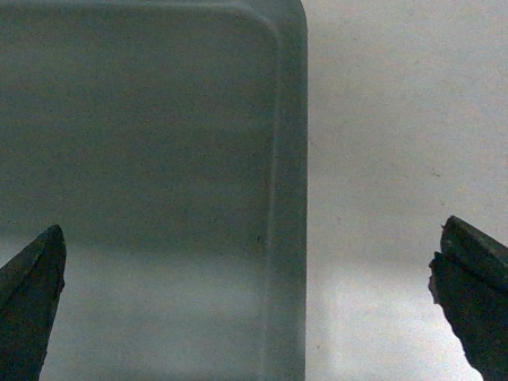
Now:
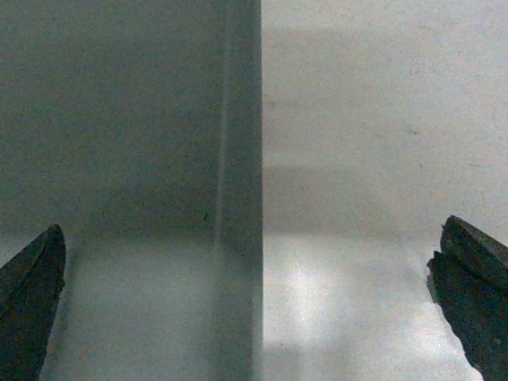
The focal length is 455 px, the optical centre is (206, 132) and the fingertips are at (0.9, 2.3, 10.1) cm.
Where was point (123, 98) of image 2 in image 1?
[178, 129]
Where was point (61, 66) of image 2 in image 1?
[125, 100]
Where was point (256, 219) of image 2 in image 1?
[301, 233]
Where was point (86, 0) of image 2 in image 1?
[153, 49]
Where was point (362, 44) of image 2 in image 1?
[392, 95]
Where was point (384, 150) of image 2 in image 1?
[409, 189]
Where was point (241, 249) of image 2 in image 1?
[289, 260]
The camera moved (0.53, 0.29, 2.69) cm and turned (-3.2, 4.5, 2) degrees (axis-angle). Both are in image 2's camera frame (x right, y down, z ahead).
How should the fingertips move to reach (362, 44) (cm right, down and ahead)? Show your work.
In image 1: (392, 95)
Lens distortion: small
Without the rotation = (392, 95) rotated by (3.2, -4.5, -2) degrees = (351, 65)
Parallax in y = 65 - 44 = 21 px
Pixels from centre = 65 - 132 = -67 px
Depth = (focal length * move down - pixels from centre * move ahead) / parallax = (455 * 0.29 - (-67) * 2.69) / 21 = (131.95 - (-180.23)) / 21 = 312.18 / 21 = 14.9 cm
Right of the camera = (x - centre x) * depth / focal length = (362 - 206) * 14.9 / 455 = 5.1 cm
Down from the camera = (y - centre y) * depth / focal length = (44 - 132) * 14.9 / 455 = -2.9 cm
From the fingertips = (right, down, depth) - fingertips = (5.1, -2.9, 14.9) - (0.9, 2.3, 10.1) = (4.2, -5.2, 4.8) cm
Between the fingers? no
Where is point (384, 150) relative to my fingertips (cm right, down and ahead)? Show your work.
In image 1: (409, 189)
Lens distortion: small
Without the rotation = (409, 189) rotated by (3.2, -4.5, -2) degrees = (368, 156)
Parallax in x = 368 - 384 = -16 px
Pixels from centre = 368 - 206 = 162 px
Depth = (focal length * move right - pixels from centre * move ahead) / parallax = (455 * 0.53 - 162 * 2.69) / (-16) = (241.15 - 435.78) / (-16) = -194.63 / (-16) = 12.2 cm
Right of the camera = (x - centre x) * depth / focal length = (384 - 206) * 12.2 / 455 = 4.8 cm
Down from the camera = (y - centre y) * depth / focal length = (150 - 132) * 12.2 / 455 = 0.5 cm
From the fingertips = (right, down, depth) - fingertips = (4.8, 0.5, 12.2) - (0.9, 2.3, 10.1) = (3.9, -1.8, 2.1) cm
Between the fingers? no
